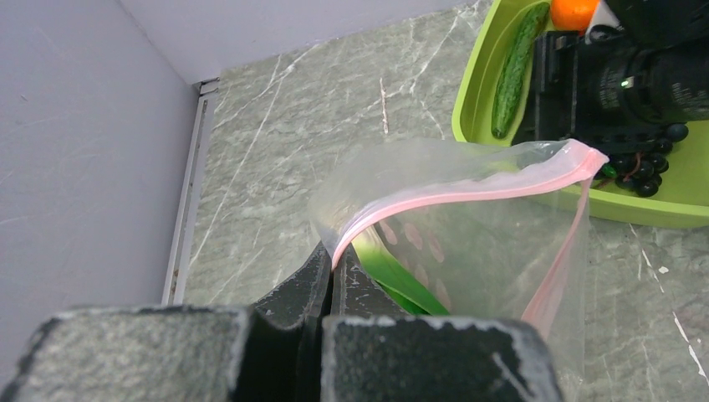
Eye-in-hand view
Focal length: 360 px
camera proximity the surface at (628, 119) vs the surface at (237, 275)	the surface at (628, 119)
